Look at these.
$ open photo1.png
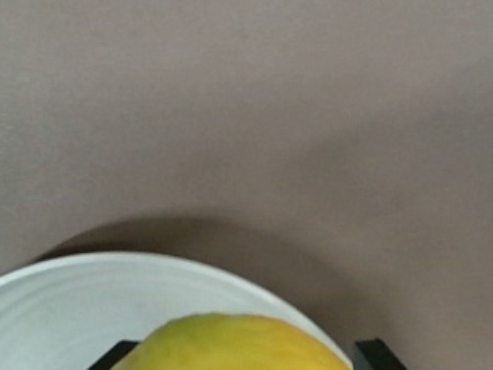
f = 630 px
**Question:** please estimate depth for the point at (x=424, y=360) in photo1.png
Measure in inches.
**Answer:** 9.3 inches.

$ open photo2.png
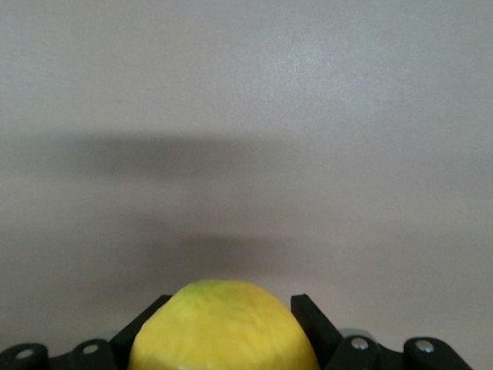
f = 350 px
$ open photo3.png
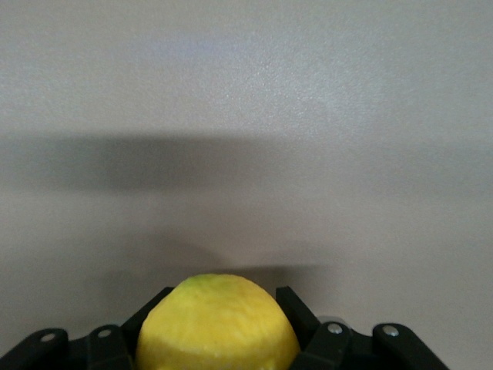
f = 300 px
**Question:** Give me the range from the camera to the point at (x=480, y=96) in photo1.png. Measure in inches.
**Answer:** 8.3 inches.

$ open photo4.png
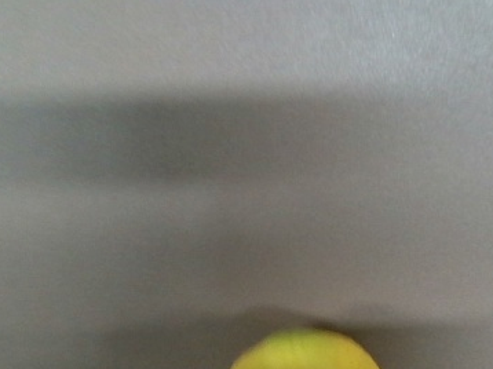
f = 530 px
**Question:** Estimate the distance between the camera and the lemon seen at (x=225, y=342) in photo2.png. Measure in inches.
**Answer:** 3.8 inches.

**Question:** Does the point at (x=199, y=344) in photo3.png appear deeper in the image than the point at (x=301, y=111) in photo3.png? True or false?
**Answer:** False.

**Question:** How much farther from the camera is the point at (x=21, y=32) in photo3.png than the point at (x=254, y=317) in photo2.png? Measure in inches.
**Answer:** 1.4 inches.

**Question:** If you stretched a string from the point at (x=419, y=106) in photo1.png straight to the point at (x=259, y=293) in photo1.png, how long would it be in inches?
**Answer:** 3.3 inches.

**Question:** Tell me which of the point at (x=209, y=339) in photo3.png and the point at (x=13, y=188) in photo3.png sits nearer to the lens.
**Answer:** The point at (x=209, y=339) in photo3.png.

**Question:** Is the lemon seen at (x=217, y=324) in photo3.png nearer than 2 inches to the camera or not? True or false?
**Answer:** False.

